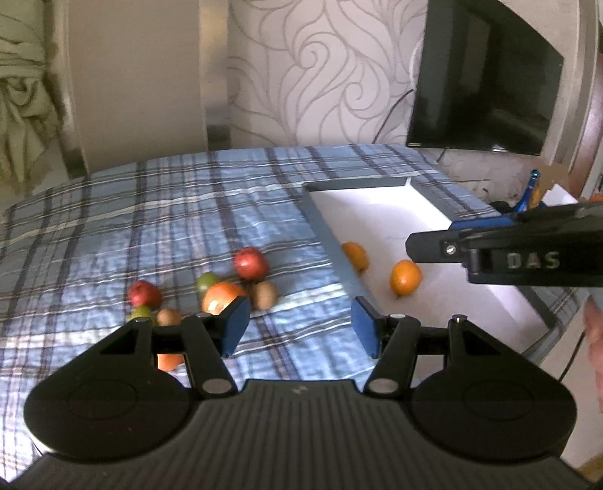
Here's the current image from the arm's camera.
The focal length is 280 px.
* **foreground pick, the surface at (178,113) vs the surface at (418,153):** surface at (178,113)
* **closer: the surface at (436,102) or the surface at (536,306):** surface at (536,306)
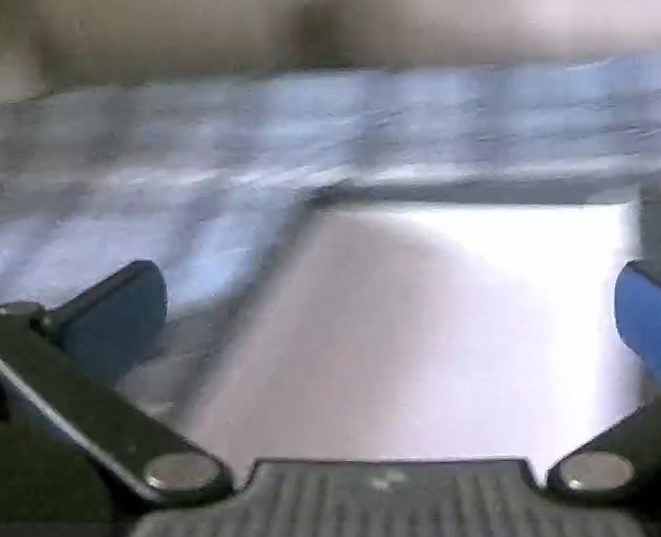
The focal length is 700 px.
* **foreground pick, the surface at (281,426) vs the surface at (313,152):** surface at (281,426)
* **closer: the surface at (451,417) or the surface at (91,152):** surface at (451,417)
